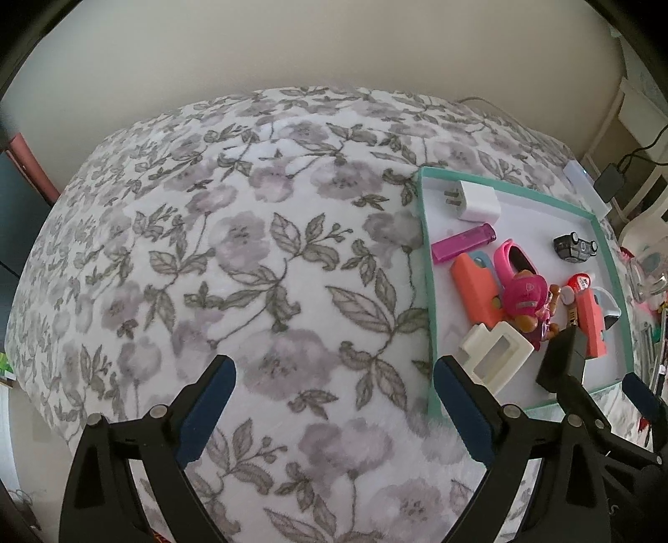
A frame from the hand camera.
**Camera-to-bedspread @ x=209, y=259 range? A rough figure will do.**
0.23 metres

**Is the spot at x=492, y=133 farther from the camera than the spot at x=440, y=456, or is it the other way around?**
the spot at x=492, y=133

**Give an estimate of the distance between the bedspread @ x=209, y=259 and the spot at x=156, y=319. A rough figure will do.**
0.08 metres

